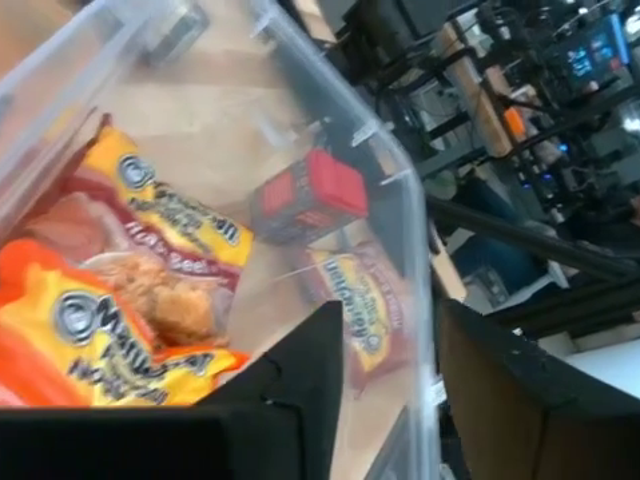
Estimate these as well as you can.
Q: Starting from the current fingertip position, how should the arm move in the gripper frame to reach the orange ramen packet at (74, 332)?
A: left: 12.9 centimetres / down: 4.1 centimetres / forward: 6.0 centimetres
